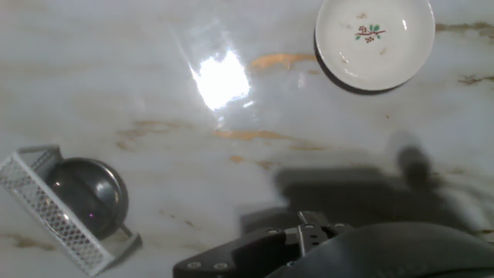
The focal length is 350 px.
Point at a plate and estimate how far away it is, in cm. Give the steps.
Position in the image: (375, 40)
Endpoints: (315, 47), (431, 47)
Span in the image = 431 - 315 = 116 px
Physical span ≈ 10.1 cm
Depth = focal length · physical span / span in the image = 350 · 10.1 / 116 = 30.5 cm
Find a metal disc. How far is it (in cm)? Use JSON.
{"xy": [87, 196], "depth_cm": 32.6}
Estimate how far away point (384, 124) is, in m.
0.327
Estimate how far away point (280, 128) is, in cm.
32.8
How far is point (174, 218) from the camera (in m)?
0.332
